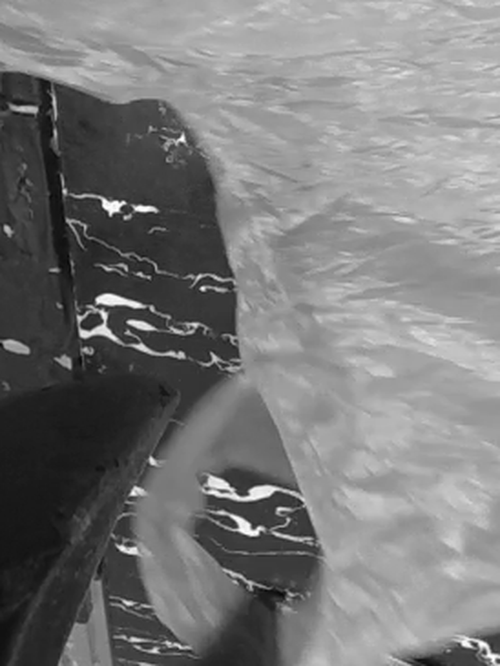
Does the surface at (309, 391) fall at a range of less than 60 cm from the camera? Yes
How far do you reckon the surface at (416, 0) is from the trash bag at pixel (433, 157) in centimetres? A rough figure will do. 5 cm
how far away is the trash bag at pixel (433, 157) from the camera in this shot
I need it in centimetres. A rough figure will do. 24 cm
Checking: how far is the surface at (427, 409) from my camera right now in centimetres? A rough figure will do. 29 cm
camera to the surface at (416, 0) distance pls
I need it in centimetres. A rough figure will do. 21 cm
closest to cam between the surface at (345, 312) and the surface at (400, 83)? The surface at (400, 83)
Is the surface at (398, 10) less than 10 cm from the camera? No
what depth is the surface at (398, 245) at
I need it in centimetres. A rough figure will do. 26 cm
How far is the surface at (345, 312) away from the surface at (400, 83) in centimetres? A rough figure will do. 8 cm
